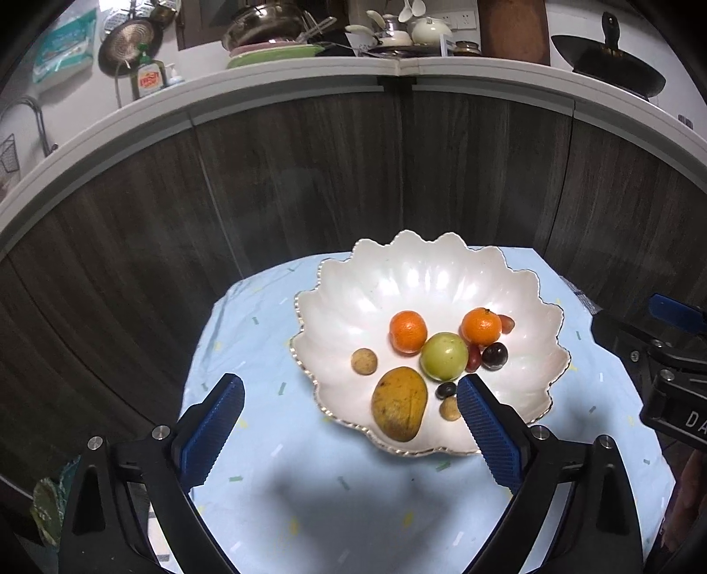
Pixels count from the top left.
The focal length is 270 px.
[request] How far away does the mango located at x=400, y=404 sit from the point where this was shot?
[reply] The mango located at x=400, y=404 sits about 204 mm away.
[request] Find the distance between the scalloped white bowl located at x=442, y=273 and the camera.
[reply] Depth: 343 mm.
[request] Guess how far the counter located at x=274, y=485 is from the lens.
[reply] Maybe 197 mm.
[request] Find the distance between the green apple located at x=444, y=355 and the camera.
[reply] The depth is 237 mm.
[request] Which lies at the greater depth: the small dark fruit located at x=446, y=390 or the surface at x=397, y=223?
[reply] The more distant is the surface at x=397, y=223.
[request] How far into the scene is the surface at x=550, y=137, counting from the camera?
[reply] Close to 288 mm.
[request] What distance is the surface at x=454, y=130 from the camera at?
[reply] It's roughly 432 mm from the lens.
